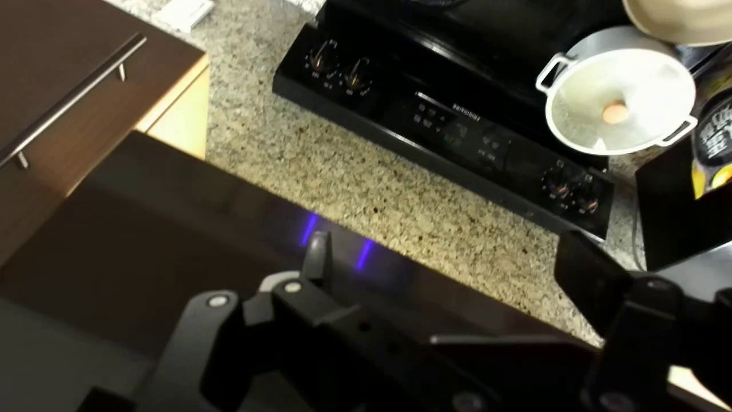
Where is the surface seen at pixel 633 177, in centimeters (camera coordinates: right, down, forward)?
(69.6, -7.7, 110.5)

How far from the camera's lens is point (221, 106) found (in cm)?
81.0

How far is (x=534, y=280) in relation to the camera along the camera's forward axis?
2.849ft

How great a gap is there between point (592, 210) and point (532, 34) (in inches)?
15.50

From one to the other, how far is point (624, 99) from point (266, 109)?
27.68 inches

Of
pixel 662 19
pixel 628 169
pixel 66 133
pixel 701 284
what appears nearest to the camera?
pixel 66 133

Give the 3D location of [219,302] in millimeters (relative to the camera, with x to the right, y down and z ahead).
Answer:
(-37, 24, 105)

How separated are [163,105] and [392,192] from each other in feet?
1.628

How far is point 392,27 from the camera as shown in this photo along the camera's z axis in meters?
0.942

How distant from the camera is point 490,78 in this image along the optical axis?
0.964m

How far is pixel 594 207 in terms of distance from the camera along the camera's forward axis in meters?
0.885

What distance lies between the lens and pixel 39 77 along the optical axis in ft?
1.293

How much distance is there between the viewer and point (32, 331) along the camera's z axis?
296mm

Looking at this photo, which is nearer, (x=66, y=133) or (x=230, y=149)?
(x=66, y=133)

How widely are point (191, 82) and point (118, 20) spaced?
9.9 cm

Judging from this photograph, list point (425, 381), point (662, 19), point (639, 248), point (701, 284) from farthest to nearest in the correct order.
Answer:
point (639, 248) > point (701, 284) > point (662, 19) > point (425, 381)

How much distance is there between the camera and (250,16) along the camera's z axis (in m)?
0.959

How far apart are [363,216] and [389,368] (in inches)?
28.44

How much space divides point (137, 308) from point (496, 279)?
2.220ft

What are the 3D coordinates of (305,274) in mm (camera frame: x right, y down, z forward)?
(-19, 20, 125)

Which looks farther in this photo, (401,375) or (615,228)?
(615,228)

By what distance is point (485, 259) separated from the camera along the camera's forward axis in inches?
33.52

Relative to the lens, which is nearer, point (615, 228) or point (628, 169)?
point (615, 228)
